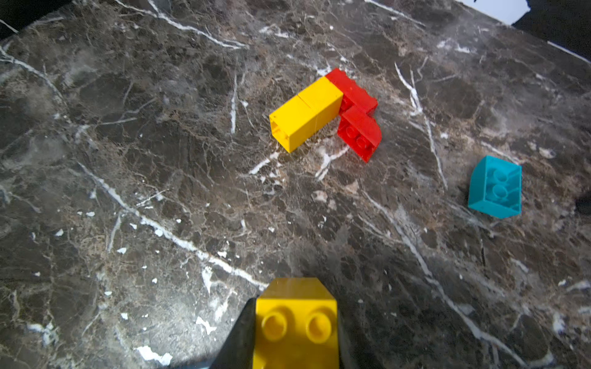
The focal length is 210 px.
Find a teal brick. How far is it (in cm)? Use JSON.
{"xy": [496, 188], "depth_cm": 19.6}
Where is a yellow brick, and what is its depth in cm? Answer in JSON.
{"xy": [295, 319], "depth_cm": 7.9}
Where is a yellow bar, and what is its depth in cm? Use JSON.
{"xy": [305, 113], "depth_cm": 21.3}
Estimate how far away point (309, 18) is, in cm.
30.8
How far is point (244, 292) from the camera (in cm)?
18.7
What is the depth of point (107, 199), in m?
0.22
